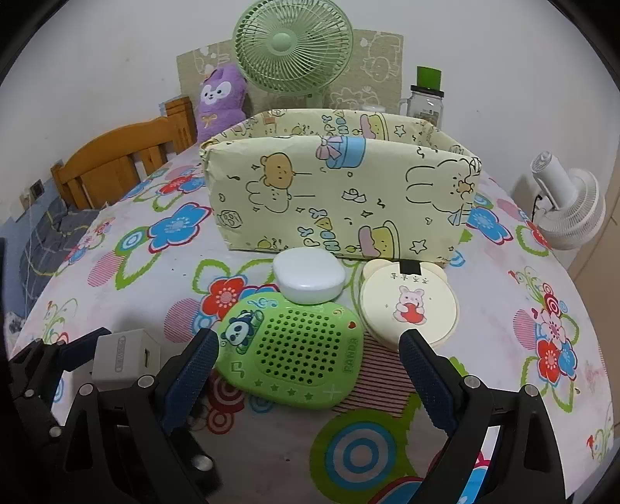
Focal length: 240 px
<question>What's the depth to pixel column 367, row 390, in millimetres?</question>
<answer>The camera is 120 millimetres from pixel column 367, row 390.</answer>
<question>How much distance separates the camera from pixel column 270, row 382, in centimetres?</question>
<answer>Somewhere near 11.8 centimetres.</answer>
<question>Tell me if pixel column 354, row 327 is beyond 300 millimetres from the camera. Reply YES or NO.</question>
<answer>NO</answer>
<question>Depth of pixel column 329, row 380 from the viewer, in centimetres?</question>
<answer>Maybe 11.8 centimetres.</answer>
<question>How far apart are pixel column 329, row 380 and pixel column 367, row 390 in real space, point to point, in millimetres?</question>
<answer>Approximately 24 millimetres.</answer>
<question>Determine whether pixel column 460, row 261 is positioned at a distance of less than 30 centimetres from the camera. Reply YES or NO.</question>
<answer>YES</answer>
